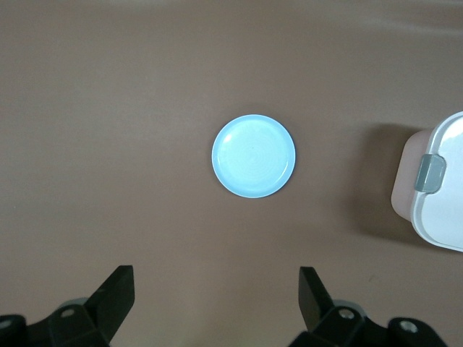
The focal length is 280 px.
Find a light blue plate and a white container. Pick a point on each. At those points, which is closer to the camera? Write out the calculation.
Light blue plate: at (253, 150), depth ~ 63.4 cm
White container: at (427, 198), depth ~ 47.5 cm
Comparison: 47.5 < 63.4
Answer: white container
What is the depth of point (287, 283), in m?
0.662
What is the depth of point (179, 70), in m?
0.638
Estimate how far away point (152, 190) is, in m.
0.666
